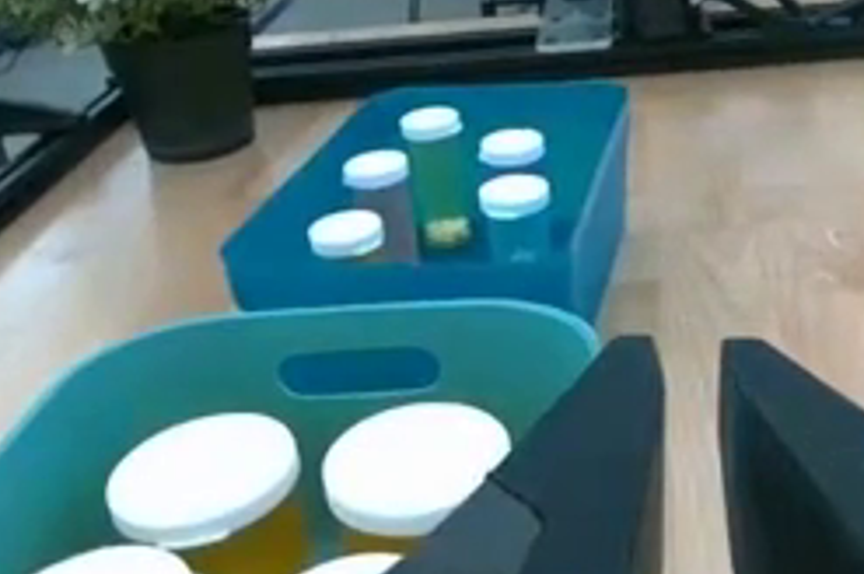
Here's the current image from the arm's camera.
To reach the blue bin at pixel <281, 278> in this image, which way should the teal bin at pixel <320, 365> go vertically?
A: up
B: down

A: up

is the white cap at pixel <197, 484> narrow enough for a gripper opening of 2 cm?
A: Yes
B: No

B: No

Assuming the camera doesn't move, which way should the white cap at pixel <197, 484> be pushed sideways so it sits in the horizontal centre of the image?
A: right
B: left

A: right

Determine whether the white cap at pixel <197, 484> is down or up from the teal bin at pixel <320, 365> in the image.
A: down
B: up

A: down

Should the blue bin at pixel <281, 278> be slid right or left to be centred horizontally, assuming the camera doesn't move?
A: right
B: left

A: right

